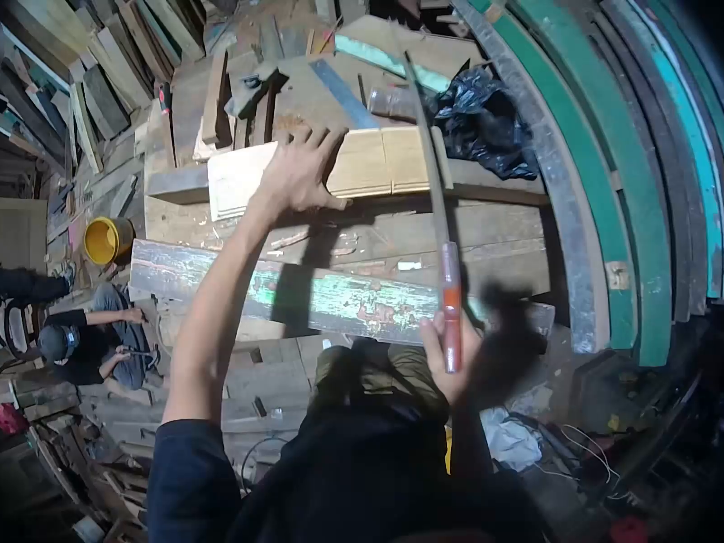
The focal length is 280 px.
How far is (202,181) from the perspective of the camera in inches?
15.22

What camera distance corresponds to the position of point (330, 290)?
47.7 cm

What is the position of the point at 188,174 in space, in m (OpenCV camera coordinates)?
(-0.297, -0.169, 0.391)

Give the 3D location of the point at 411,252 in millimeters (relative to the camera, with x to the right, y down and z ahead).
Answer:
(98, -38, 548)

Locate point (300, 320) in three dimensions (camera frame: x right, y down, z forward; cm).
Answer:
(-11.7, 9.4, 52.4)

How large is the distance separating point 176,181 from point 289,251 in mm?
255

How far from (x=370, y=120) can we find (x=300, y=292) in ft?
1.213

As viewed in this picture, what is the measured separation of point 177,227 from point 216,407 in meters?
0.430

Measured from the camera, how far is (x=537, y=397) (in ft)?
4.707

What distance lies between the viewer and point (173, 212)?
1.615 feet

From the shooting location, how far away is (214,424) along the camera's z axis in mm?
219

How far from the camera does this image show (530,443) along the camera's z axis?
3.394ft

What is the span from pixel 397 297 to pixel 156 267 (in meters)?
0.473

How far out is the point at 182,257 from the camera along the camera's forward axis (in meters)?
0.448

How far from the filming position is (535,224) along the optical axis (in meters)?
0.568

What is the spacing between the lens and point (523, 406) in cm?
143.0

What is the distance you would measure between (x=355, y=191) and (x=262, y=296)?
0.791ft
